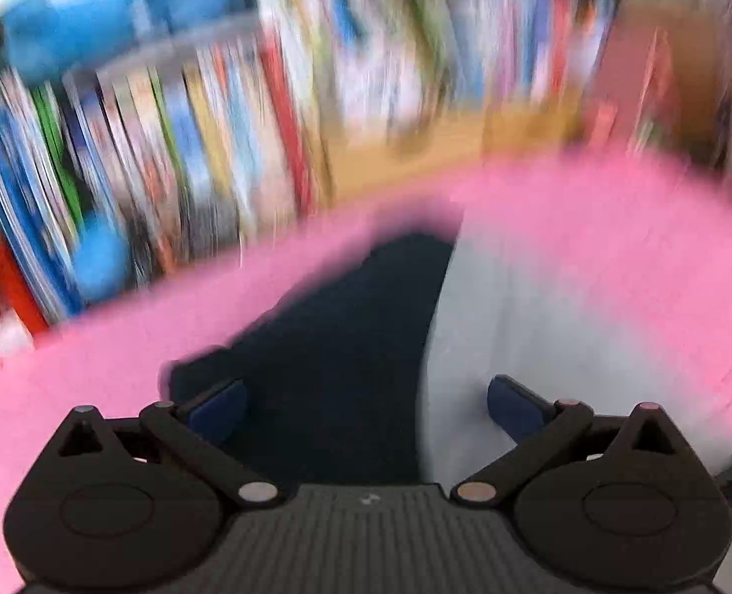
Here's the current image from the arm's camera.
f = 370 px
Which one is more distant from the lens: the spot at pixel (346, 159) or the spot at pixel (328, 567)?
[a] the spot at pixel (328, 567) [b] the spot at pixel (346, 159)
[b] the spot at pixel (346, 159)
Which one is more distant from the lens: the spot at pixel (286, 535) or the spot at pixel (60, 284)?
[a] the spot at pixel (60, 284) [b] the spot at pixel (286, 535)
[a] the spot at pixel (60, 284)
Estimate the distance from the camera to the spot at pixel (314, 199).
[a] 0.193 m [b] 0.091 m [c] 0.412 m
[c] 0.412 m
What depth would a depth sensor at the camera report for the spot at pixel (437, 191)?
[a] 0.436 m [b] 0.624 m
[a] 0.436 m
I'd like the distance from the camera to the spot at pixel (462, 55).
[a] 0.434 m [b] 0.250 m [c] 0.144 m [d] 0.083 m
[a] 0.434 m
